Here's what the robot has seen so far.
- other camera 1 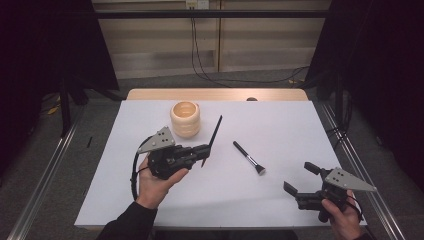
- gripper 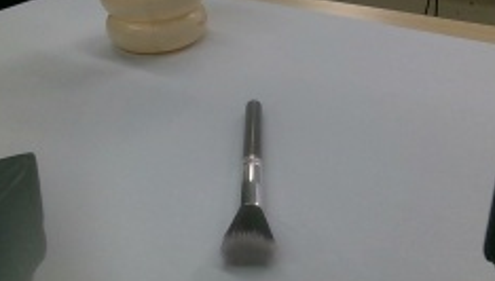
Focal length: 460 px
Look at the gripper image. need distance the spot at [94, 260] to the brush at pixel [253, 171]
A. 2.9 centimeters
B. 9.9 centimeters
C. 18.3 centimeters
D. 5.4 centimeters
B. 9.9 centimeters
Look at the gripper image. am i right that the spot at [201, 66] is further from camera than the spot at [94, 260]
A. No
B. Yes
B. Yes
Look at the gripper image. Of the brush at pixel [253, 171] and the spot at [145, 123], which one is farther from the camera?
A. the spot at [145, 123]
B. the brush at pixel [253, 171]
A. the spot at [145, 123]
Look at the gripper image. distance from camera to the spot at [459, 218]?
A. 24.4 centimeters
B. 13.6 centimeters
A. 24.4 centimeters
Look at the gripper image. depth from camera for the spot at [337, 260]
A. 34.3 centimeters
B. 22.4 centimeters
B. 22.4 centimeters
